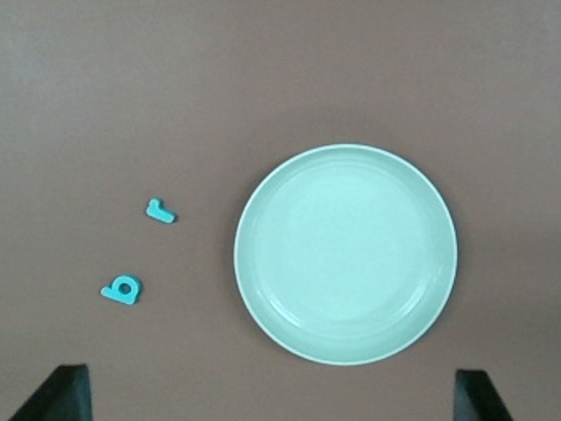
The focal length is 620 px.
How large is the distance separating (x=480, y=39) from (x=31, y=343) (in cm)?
50.3

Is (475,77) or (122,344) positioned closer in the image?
(475,77)

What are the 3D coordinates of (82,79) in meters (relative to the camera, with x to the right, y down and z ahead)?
(-0.180, -0.120, 0.566)

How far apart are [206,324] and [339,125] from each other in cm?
22.2

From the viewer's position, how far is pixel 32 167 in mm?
580

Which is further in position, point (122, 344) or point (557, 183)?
point (122, 344)

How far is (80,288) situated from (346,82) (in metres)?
0.31

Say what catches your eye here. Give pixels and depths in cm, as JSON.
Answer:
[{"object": "green plate", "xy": [346, 253], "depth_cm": 57.3}]

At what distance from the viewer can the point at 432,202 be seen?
0.55 m

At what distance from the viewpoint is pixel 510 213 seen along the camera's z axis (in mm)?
565

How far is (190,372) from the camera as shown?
600 millimetres

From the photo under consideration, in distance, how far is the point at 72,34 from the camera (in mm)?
561

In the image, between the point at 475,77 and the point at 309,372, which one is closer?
the point at 475,77

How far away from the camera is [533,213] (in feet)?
1.85

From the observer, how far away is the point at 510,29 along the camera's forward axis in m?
0.54

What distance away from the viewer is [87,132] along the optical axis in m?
0.57

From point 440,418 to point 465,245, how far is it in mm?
167

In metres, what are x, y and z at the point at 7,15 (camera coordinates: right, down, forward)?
(-0.248, -0.177, 0.561)
